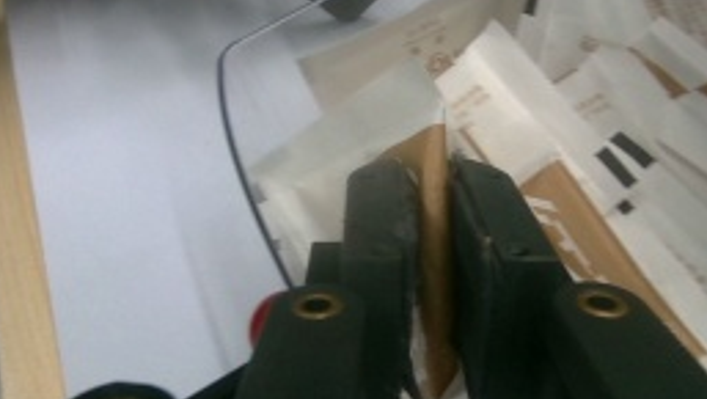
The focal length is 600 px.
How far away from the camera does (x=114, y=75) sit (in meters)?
0.226

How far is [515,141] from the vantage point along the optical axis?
0.125m

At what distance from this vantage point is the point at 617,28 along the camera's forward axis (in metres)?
0.148

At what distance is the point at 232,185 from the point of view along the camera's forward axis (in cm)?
19.5

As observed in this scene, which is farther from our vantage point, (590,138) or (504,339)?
(590,138)

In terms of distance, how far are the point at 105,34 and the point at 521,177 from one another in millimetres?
189

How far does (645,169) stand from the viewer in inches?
4.87

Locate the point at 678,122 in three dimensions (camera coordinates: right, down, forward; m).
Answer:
(0.070, -0.017, 0.125)

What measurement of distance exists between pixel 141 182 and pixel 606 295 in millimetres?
161

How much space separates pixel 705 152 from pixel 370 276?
87 millimetres

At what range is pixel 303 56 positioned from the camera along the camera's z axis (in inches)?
5.93

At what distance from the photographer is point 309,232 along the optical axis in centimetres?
9.6

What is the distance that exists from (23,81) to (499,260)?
0.706ft

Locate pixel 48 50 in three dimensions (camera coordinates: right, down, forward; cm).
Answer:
(-12.1, -5.9, 23.5)

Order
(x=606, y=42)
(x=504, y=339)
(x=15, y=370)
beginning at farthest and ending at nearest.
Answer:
(x=15, y=370) → (x=606, y=42) → (x=504, y=339)

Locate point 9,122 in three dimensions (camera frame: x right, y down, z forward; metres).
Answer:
(-0.128, -0.029, 0.222)

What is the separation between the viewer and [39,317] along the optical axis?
176 millimetres

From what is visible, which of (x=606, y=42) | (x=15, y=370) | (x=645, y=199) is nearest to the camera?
(x=645, y=199)

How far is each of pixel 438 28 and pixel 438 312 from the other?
88mm

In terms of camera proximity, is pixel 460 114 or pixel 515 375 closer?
pixel 515 375

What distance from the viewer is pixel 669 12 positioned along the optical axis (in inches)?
5.76

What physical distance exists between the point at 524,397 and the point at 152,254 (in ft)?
0.430
